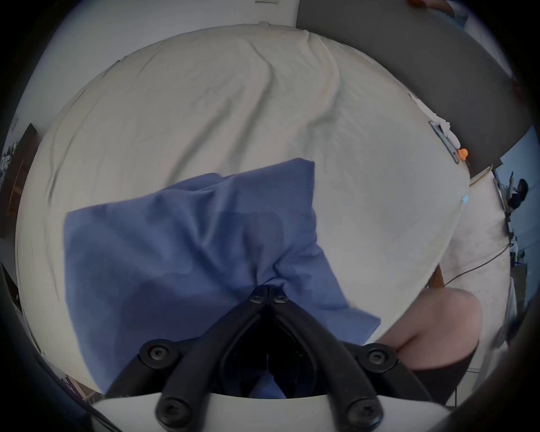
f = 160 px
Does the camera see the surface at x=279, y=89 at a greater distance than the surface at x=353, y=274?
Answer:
Yes.
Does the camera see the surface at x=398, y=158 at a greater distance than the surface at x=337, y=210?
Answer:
Yes.
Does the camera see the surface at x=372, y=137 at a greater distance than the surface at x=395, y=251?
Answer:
Yes.
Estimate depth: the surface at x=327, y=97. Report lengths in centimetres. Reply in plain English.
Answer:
From the viewpoint of this photo, the surface at x=327, y=97 is 18cm away.
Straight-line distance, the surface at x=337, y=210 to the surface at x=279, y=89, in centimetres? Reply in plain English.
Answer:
The vector from the surface at x=337, y=210 to the surface at x=279, y=89 has a length of 18cm.
